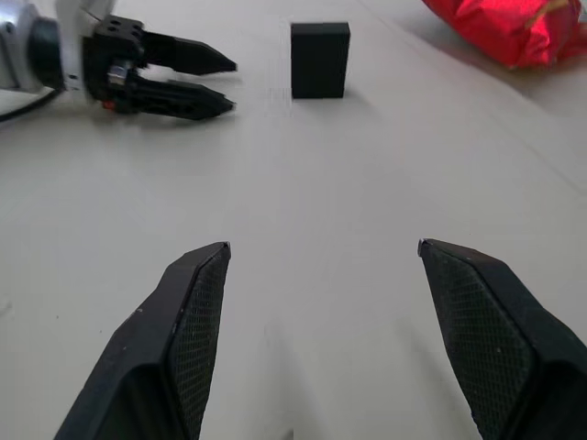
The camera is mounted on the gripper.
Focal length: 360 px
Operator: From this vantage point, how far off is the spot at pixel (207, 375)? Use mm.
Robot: 78 mm
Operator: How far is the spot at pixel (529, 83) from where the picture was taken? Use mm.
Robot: 323 mm
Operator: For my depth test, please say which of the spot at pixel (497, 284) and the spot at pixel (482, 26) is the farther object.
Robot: The spot at pixel (482, 26)
